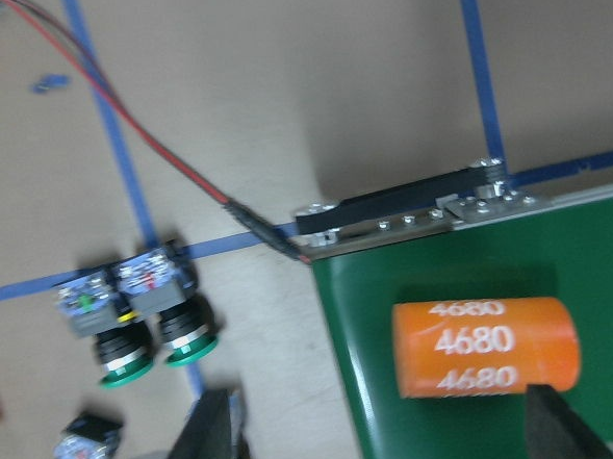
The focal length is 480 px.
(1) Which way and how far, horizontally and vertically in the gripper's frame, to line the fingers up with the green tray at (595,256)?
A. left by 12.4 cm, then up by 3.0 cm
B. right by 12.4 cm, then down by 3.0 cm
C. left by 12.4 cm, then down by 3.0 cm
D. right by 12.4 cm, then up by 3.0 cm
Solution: D
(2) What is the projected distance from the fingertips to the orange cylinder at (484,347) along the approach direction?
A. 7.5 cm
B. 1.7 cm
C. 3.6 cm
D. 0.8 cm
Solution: A
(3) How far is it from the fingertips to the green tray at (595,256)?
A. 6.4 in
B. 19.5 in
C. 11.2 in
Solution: A
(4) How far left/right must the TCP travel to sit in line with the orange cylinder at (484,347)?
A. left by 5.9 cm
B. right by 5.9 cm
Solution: B
